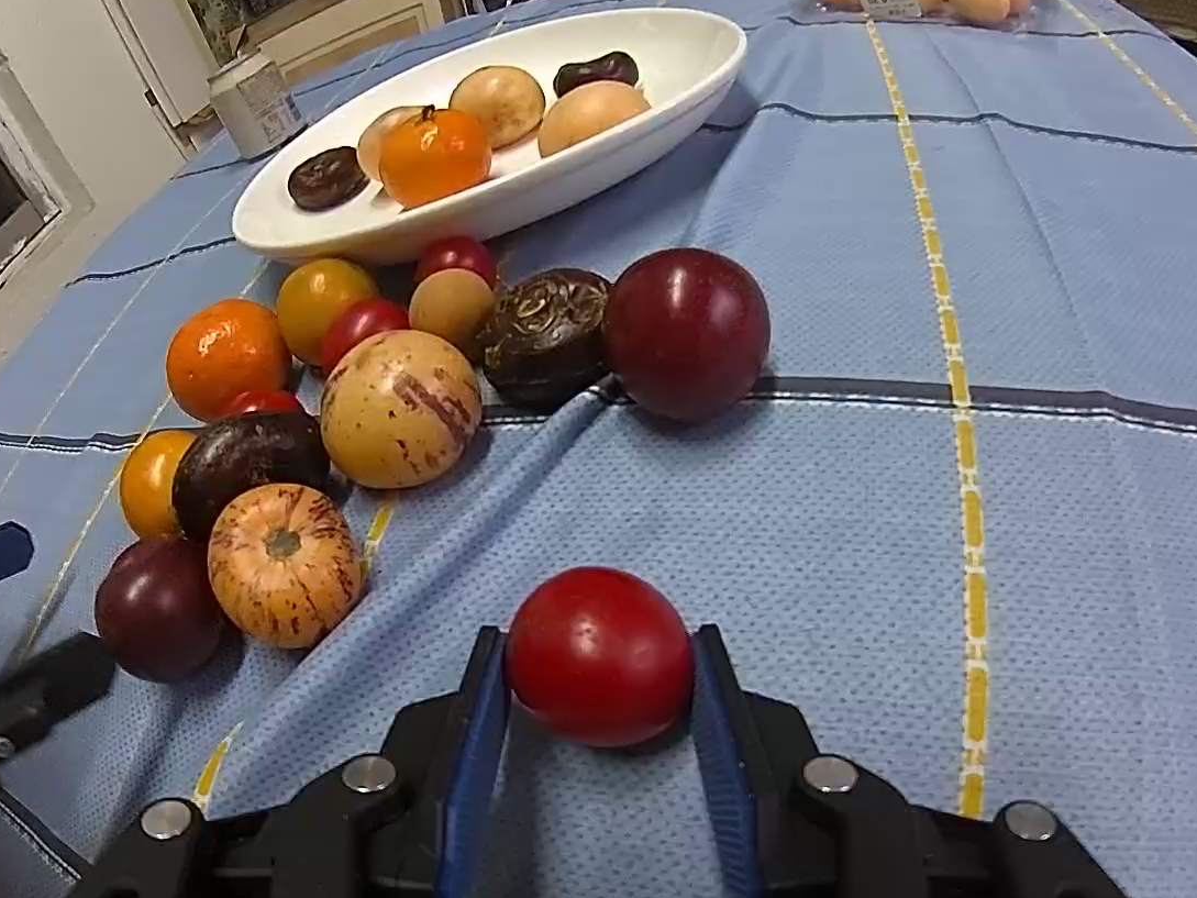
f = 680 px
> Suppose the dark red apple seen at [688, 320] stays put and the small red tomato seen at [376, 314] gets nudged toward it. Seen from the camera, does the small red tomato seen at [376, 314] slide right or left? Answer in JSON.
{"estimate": "right"}
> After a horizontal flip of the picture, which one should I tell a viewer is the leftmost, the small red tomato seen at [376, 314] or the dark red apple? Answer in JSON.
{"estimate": "the dark red apple"}
